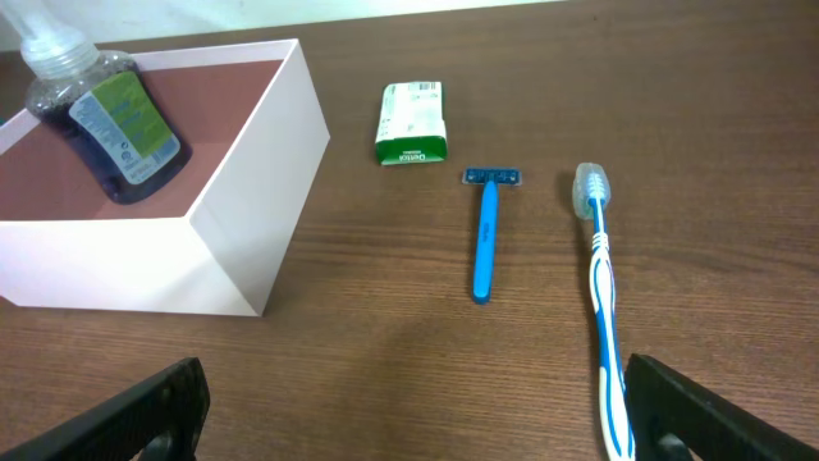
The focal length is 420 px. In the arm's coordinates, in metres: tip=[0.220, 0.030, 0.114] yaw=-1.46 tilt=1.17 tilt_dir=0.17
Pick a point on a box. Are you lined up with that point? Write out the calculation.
Box: at (181, 251)
Spot straight below the gripper: below the image
Offset right in the image ~ -0.125 m
Offset up in the image ~ 0.096 m
Image right, in the arm's axes = (cos(yaw), sin(yaw)) = (cos(-1.46), sin(-1.46)) = (0.111, -0.994)
Image up, in the arm's axes = (-sin(yaw), cos(yaw)) = (0.994, 0.111)
Move = offset right * image right + offset up * image up = -0.125 * (0.111, -0.994) + 0.096 * (0.994, 0.111) = (0.082, 0.135) m
Target = tip + move = (0.220, 0.030) + (0.082, 0.135) = (0.302, 0.165) m
Distance to move = sqrt(0.082**2 + 0.135**2) = 0.158 m
Lined up (within 0.02 m)? 0.158 >= 0.02, so no
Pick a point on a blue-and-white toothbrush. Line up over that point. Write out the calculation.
Blue-and-white toothbrush: at (593, 191)
Spot straight below the gripper: below the image
Offset right in the image ~ 0.108 m
Offset up in the image ~ 0.163 m
Image right, in the arm's axes = (cos(yaw), sin(yaw)) = (cos(-1.46), sin(-1.46)) = (0.111, -0.994)
Image up, in the arm's axes = (-sin(yaw), cos(yaw)) = (0.994, 0.111)
Move = offset right * image right + offset up * image up = 0.108 * (0.111, -0.994) + 0.163 * (0.994, 0.111) = (0.174, -0.089) m
Target = tip + move = (0.220, 0.030) + (0.174, -0.089) = (0.394, -0.059) m
Distance to move = sqrt(0.174**2 + (-0.089)**2) = 0.195 m
Lined up before the move (within 0.02 m)? 0.195 >= 0.02, so no
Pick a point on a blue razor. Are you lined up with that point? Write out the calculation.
Blue razor: at (490, 177)
Spot straight below the gripper: below the image
Offset right in the image ~ 0.047 m
Offset up in the image ~ 0.201 m
Image right, in the arm's axes = (cos(yaw), sin(yaw)) = (cos(-1.46), sin(-1.46)) = (0.111, -0.994)
Image up, in the arm's axes = (-sin(yaw), cos(yaw)) = (0.994, 0.111)
Move = offset right * image right + offset up * image up = 0.047 * (0.111, -0.994) + 0.201 * (0.994, 0.111) = (0.205, -0.024) m
Target = tip + move = (0.220, 0.030) + (0.205, -0.024) = (0.425, 0.006) m
Distance to move = sqrt(0.205**2 + (-0.024)**2) = 0.206 m
Lined up (within 0.02 m)? 0.206 >= 0.02, so no
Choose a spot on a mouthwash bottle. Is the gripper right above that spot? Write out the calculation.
Mouthwash bottle: at (90, 100)
Spot straight below the gripper: below the image
Offset right in the image ~ -0.236 m
Offset up in the image ~ 0.229 m
Image right, in the arm's axes = (cos(yaw), sin(yaw)) = (cos(-1.46), sin(-1.46)) = (0.111, -0.994)
Image up, in the arm's axes = (-sin(yaw), cos(yaw)) = (0.994, 0.111)
Move = offset right * image right + offset up * image up = -0.236 * (0.111, -0.994) + 0.229 * (0.994, 0.111) = (0.201, 0.260) m
Target = tip + move = (0.220, 0.030) + (0.201, 0.260) = (0.421, 0.290) m
Distance to move = sqrt(0.201**2 + 0.260**2) = 0.329 m
Lined up (within 0.02 m)? 0.329 >= 0.02, so no
